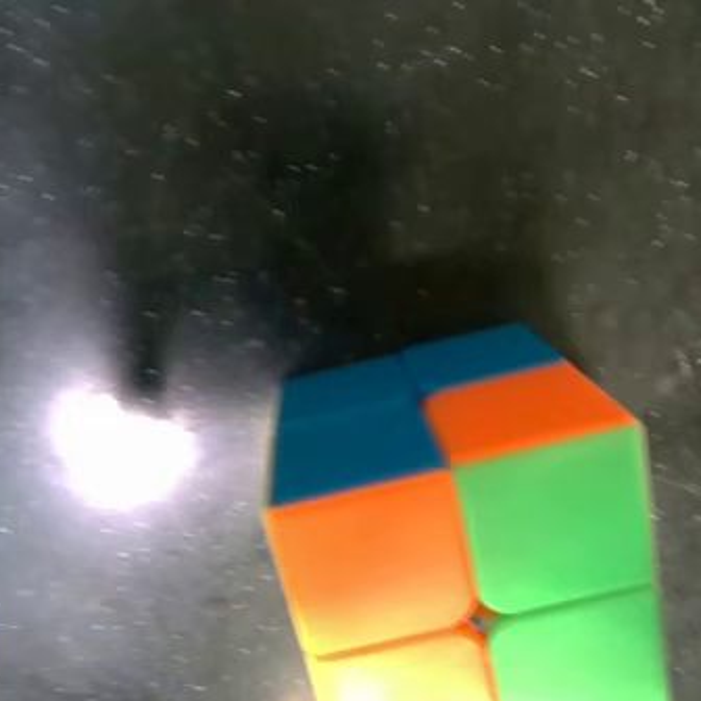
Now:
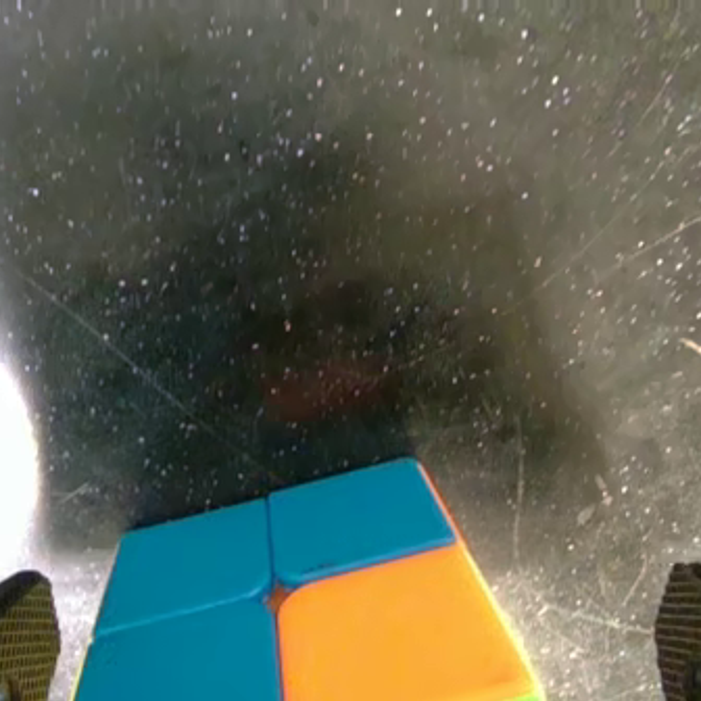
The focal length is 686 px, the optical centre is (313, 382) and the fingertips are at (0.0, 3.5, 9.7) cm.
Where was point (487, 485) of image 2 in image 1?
[581, 352]
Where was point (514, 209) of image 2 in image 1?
[610, 109]
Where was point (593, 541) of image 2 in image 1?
[673, 409]
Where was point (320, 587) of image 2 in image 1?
[454, 392]
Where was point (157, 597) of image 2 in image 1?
[322, 407]
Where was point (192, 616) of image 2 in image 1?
[355, 413]
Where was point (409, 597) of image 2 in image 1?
[530, 389]
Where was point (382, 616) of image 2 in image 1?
[509, 399]
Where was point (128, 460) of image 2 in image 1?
[287, 318]
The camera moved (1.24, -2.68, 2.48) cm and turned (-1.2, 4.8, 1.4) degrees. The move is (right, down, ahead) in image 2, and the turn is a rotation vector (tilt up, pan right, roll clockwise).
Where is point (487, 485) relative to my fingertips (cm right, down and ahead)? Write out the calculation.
Match in image 1: (581, 352)
Lens distortion: small
With the camera's turn undone = (581, 352) rotated by (1.2, -4.8, -1.4) degrees = (516, 333)
Parallax in y = 333 - 485 = -152 px
Pixels from centre = 333 - 382 = -49 px
Depth = (focal length * move down - pixels from centre * move ahead) / parallax = (686 * (-2.68) - (-49) * 2.48) / (-152) = (-1838.48 - (-121.52)) / (-152) = -1716.96 / (-152) = 11.3 cm
Right of the camera = (x - centre x) * depth / focal length = (487 - 313) * 11.3 / 686 = 2.9 cm
Down from the camera = (y - centre y) * depth / focal length = (485 - 382) * 11.3 / 686 = 1.7 cm
From the fingertips = (right, down, depth) - fingertips = (2.9, 1.7, 11.3) - (0.0, 3.5, 9.7) = (2.9, -1.8, 1.6) cm
Is that point where the fingertips would close? no
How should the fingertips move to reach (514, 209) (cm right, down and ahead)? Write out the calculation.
Match in image 1: (610, 109)
Lens distortion: small
With the camera's turn undone = (610, 109) rotated by (1.2, -4.8, -1.4) degrees = (540, 95)
Parallax in y = 95 - 209 = -114 px
Pixels from centre = 95 - 382 = -287 px
Depth = (focal length * move down - pixels from centre * move ahead) / parallax = (686 * (-2.68) - (-287) * 2.48) / (-114) = (-1838.48 - (-711.76)) / (-114) = -1126.72 / (-114) = 9.9 cm
Right of the camera = (x - centre x) * depth / focal length = (514 - 313) * 9.9 / 686 = 2.9 cm
Down from the camera = (y - centre y) * depth / focal length = (209 - 382) * 9.9 / 686 = -2.5 cm
From the fingertips = (right, down, depth) - fingertips = (2.9, -2.5, 9.9) - (0.0, 3.5, 9.7) = (2.9, -6.0, 0.2) cm
Is that point where the fingertips would close? no
